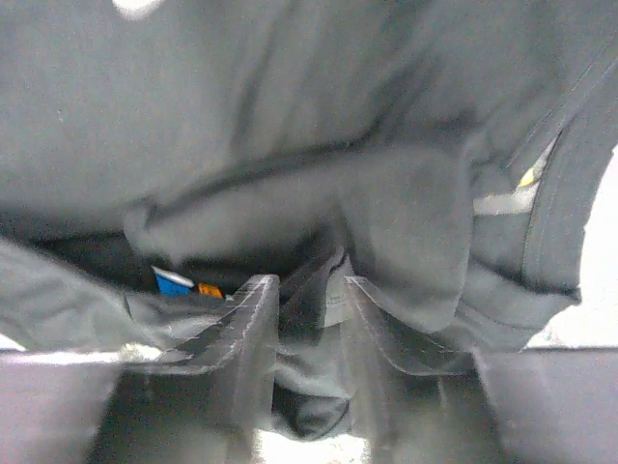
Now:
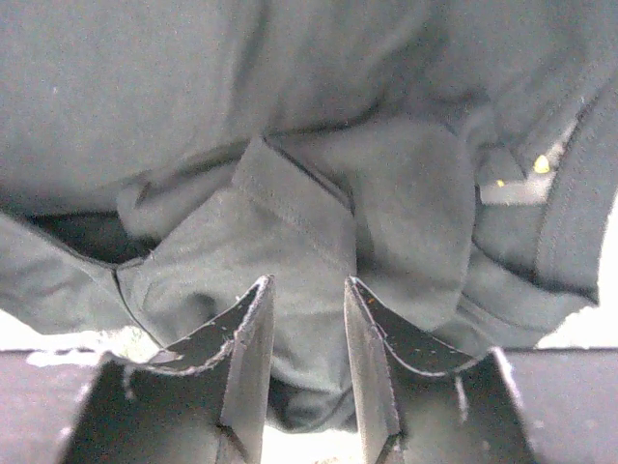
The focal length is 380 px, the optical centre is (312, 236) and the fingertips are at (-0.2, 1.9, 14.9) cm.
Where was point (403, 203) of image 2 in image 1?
[405, 219]
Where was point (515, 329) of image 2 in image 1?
[506, 329]
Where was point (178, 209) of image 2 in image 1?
[186, 229]
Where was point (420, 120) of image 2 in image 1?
[419, 140]
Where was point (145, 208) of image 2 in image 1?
[152, 228]
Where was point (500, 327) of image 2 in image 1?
[493, 328]
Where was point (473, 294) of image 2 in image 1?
[468, 298]
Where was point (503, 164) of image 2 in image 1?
[494, 178]
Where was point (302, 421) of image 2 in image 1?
[313, 428]
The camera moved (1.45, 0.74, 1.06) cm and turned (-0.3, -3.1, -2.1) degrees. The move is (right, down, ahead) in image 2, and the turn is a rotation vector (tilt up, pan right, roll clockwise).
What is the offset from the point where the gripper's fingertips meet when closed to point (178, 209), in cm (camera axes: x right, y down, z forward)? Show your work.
In image 1: (186, 229)
Lens distortion: small
Corrected for the turn = (186, 229) rotated by (0.3, 3.1, 2.1) degrees = (209, 223)
Disparity in x = 209 - 178 = 31 px
Pixels from centre = 209 - 312 = -103 px
Depth = (focal length × move right - pixels from centre × move ahead) / disparity = (380 × 1.45 - (-103) × 1.06) / 31 = (551 - (-109.18)) / 31 = 660.18 / 31 = 21.3 cm
Right of the camera = (x - centre x) × depth / focal length = (178 - 312) × 21.3 / 380 = -7.5 cm
Down from the camera = (y - centre y) × depth / focal length = (209 - 236) × 21.3 / 380 = -1.5 cm
From the fingertips = (right, down, depth) - fingertips = (-7.5, -1.5, 21.3) - (-0.2, 1.9, 14.9) = (-7.3, -3.4, 6.4) cm
Between the fingers? no
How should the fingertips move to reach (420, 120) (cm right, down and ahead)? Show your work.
In image 1: (419, 140)
Lens distortion: small
Corrected for the turn = (419, 140) rotated by (0.3, 3.1, 2.1) degrees = (445, 141)
Disparity in x = 445 - 420 = 25 px
Pixels from centre = 445 - 312 = 133 px
Depth = (focal length × move right - pixels from centre × move ahead) / disparity = (380 × 1.45 - 133 × 1.06) / 25 = (551 - 140.98) / 25 = 410.02 / 25 = 16.4 cm
Right of the camera = (x - centre x) × depth / focal length = (420 - 312) × 16.4 / 380 = 4.7 cm
Down from the camera = (y - centre y) × depth / focal length = (120 - 236) × 16.4 / 380 = -5.0 cm
From the fingertips = (right, down, depth) - fingertips = (4.7, -5.0, 16.4) - (-0.2, 1.9, 14.9) = (4.9, -6.9, 1.5) cm
Between the fingers? no
